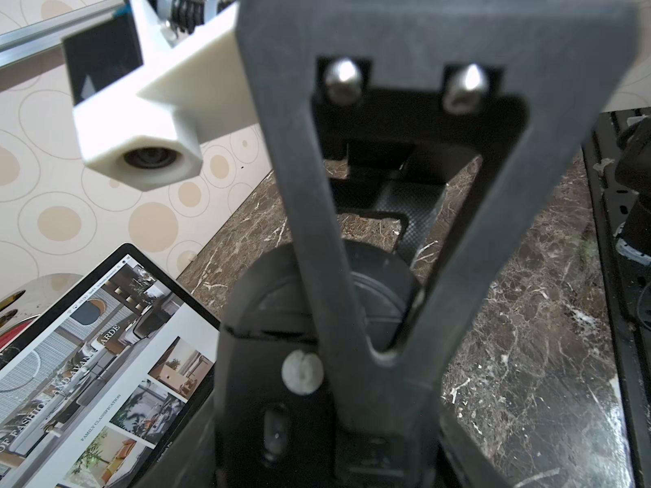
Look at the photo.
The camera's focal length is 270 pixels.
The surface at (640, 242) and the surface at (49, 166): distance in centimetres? approx. 83.7cm
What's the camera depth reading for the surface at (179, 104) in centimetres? approx. 8.9cm
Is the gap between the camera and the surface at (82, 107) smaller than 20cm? yes
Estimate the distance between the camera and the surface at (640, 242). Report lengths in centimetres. approx. 30.0cm
